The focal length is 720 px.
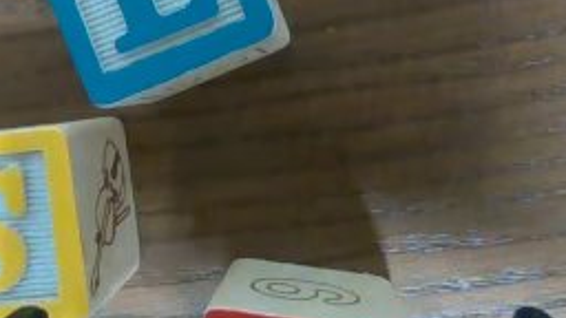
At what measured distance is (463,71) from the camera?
5.11 inches

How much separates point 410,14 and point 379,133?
0.074 feet

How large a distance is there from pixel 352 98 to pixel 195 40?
3.9 cm

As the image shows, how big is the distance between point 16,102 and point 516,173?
0.094 metres

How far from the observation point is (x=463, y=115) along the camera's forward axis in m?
0.131

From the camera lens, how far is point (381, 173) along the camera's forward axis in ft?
0.436

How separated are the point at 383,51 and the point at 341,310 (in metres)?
0.047

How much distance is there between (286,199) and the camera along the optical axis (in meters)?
0.135

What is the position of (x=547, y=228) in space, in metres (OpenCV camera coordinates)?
(0.048, 0.012, 0.132)

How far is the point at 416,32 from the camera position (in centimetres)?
13.0

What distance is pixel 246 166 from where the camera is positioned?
0.441 ft

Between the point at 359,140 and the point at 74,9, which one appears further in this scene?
the point at 359,140

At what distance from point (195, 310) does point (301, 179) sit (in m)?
0.032

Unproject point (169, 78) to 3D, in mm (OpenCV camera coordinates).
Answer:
(-16, -12, 103)

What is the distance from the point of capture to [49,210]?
10.7 centimetres

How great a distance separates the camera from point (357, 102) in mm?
132

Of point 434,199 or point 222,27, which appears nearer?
point 222,27

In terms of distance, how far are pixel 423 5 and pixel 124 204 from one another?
0.213 feet

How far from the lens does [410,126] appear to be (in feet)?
0.432

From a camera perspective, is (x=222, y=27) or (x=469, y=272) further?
(x=469, y=272)

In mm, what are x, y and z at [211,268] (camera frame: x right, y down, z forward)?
(-13, 20, 137)
